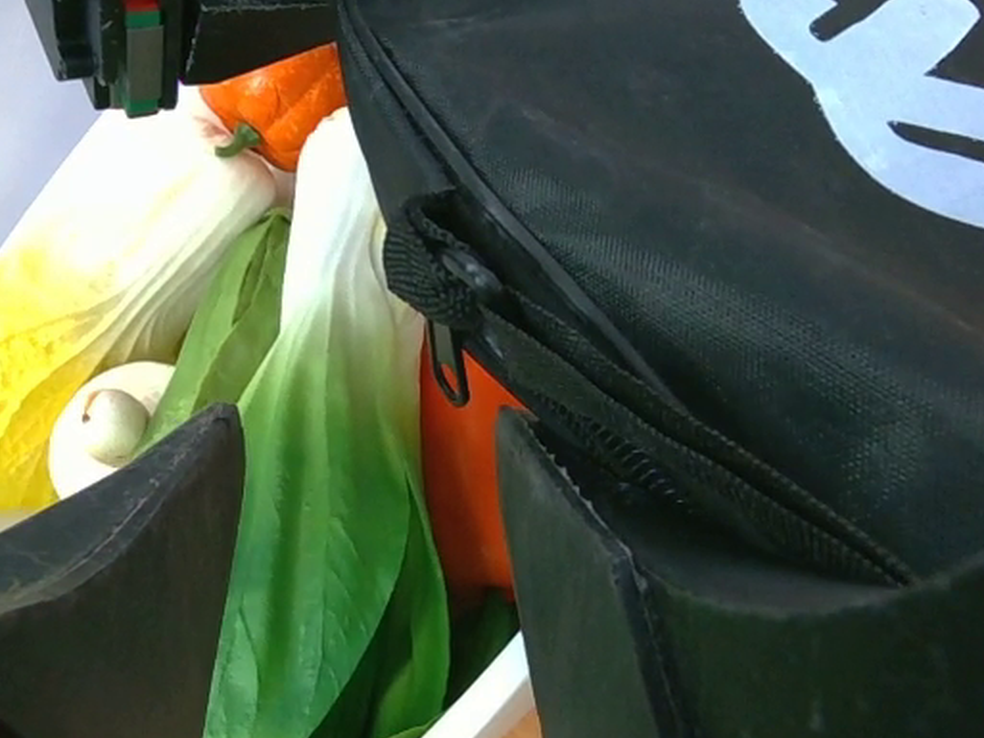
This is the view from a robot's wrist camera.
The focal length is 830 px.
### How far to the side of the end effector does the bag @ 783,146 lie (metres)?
0.079 metres right

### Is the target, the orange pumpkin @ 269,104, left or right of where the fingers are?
left

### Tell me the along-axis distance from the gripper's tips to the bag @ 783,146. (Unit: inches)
around 1.5 inches

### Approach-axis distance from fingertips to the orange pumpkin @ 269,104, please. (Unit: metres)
around 0.230 metres

